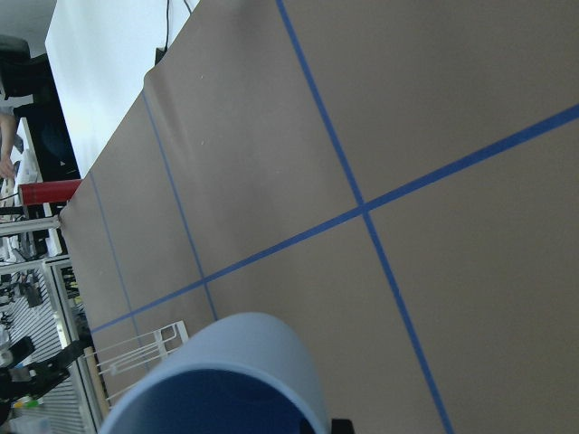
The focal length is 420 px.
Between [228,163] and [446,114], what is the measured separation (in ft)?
1.17

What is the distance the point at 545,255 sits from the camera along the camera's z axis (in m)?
0.35

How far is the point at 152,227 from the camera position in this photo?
88.8 cm

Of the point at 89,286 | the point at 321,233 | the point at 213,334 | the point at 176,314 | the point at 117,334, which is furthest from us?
the point at 89,286

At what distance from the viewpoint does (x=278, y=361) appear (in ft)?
0.48

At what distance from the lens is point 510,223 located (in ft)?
1.19

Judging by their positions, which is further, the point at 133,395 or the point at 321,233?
the point at 321,233

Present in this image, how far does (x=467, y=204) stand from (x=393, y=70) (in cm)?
15.4

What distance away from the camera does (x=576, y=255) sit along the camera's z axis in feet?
1.09

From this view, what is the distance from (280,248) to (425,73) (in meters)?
0.30

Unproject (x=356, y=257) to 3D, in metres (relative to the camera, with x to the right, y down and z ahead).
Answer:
(0.080, 0.050, 0.495)

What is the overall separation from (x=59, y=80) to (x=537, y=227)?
5.184ft

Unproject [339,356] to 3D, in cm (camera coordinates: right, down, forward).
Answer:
(6.5, 18.3, 54.1)

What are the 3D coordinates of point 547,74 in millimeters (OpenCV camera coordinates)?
(203, -111, 327)

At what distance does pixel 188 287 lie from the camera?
31.96 inches

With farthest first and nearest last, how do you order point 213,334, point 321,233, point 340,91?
point 321,233 → point 340,91 → point 213,334

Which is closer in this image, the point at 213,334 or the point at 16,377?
the point at 213,334

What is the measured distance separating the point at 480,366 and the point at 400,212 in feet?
0.55

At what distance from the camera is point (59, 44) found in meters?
1.41

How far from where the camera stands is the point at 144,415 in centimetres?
15.1

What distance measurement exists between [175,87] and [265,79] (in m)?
0.24

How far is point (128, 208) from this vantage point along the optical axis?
96.4 centimetres

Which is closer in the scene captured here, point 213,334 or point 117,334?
point 213,334
